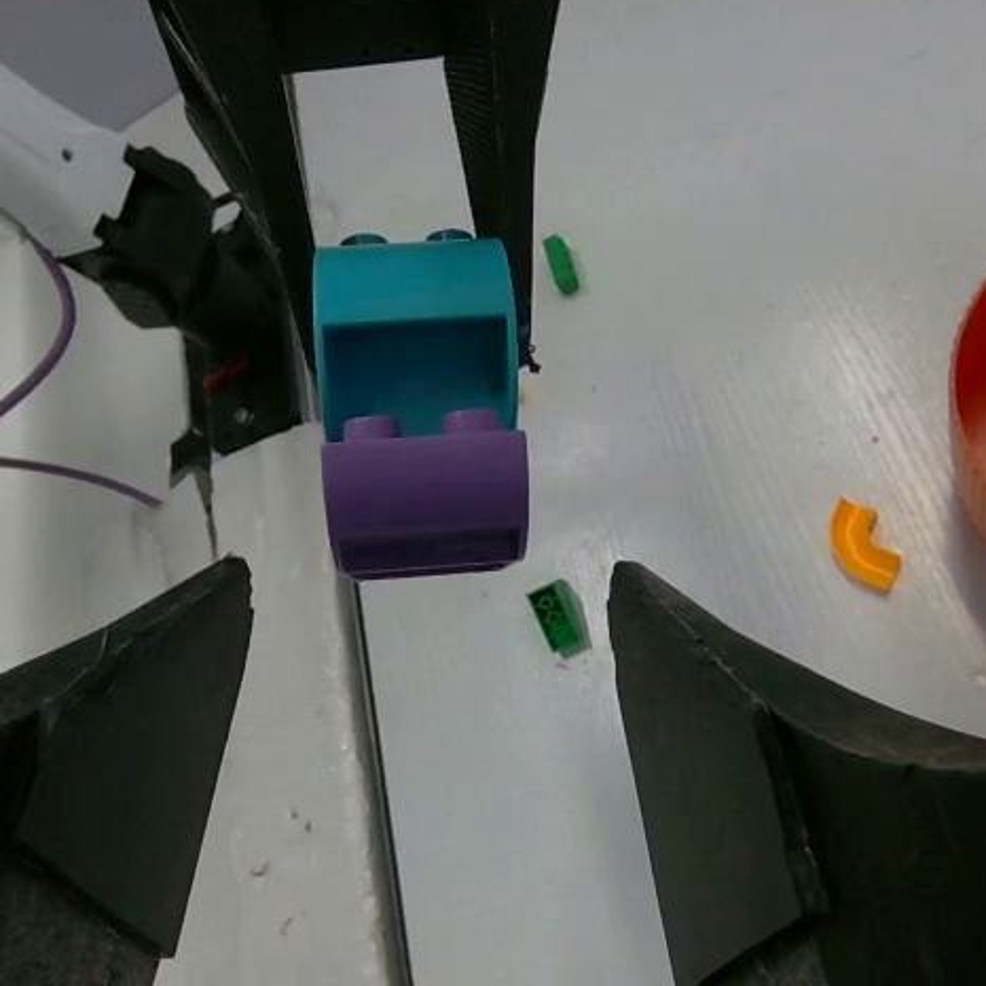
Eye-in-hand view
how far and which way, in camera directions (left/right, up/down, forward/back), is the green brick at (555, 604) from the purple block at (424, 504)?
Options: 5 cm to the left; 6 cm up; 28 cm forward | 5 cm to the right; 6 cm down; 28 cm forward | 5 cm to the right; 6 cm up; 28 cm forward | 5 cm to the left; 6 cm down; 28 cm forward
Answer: 5 cm to the right; 6 cm down; 28 cm forward
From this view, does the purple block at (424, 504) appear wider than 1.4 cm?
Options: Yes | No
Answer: Yes
